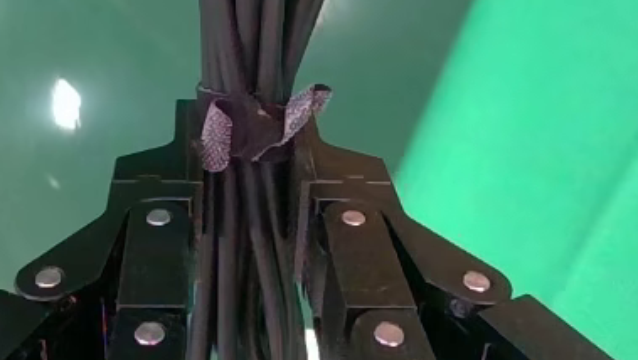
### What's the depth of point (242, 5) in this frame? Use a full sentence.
From the viewpoint of this photo, point (242, 5) is 13.6 cm away.

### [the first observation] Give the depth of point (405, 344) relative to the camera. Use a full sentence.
The camera is separated from point (405, 344) by 9.8 cm.

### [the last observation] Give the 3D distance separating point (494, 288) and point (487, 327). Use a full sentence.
The real-world distance between point (494, 288) and point (487, 327) is approximately 0.9 cm.

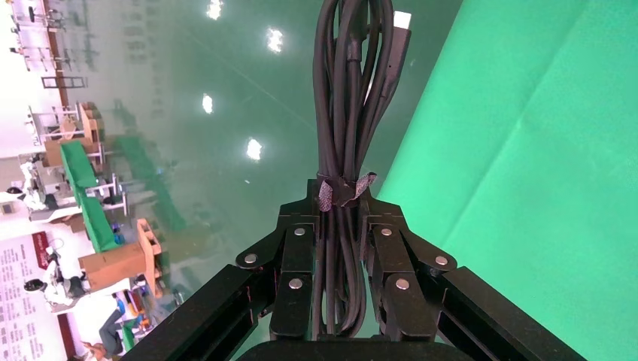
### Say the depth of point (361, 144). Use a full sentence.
In this image, the depth of point (361, 144) is roughly 14.1 cm.

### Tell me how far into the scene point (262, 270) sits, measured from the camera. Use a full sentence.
In this image, the depth of point (262, 270) is roughly 10.6 cm.

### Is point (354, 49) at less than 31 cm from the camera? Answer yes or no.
Yes.

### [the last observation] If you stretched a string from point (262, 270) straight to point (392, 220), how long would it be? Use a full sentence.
Point (262, 270) and point (392, 220) are 5.6 cm apart.

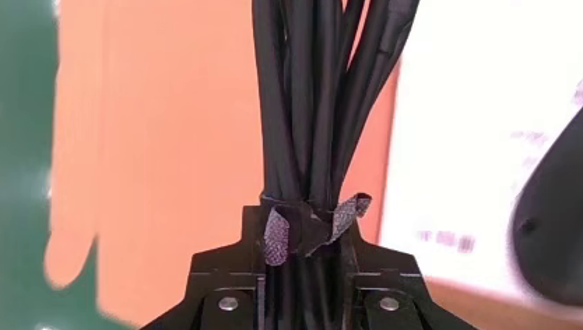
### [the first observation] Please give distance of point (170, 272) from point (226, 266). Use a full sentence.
The distance of point (170, 272) from point (226, 266) is about 4.5 cm.

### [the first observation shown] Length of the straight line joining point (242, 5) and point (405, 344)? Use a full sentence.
A straight line from point (242, 5) to point (405, 344) would be 7.0 cm long.

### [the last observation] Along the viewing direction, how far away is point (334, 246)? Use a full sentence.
The z-distance from the camera to point (334, 246) is 14.7 cm.

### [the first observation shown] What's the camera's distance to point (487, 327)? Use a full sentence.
The z-distance from the camera to point (487, 327) is 10.8 cm.

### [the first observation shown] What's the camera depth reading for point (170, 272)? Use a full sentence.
Point (170, 272) appears at a camera distance of 10.7 cm.

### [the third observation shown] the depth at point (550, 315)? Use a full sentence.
Point (550, 315) appears at a camera distance of 26.3 cm.

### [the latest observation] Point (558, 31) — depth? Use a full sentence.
The camera sees point (558, 31) at a depth of 25.9 cm.

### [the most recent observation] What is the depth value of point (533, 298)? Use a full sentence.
The distance between the lens and point (533, 298) is 26.8 cm.

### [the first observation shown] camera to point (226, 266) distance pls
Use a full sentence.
Point (226, 266) appears at a camera distance of 15.2 cm.

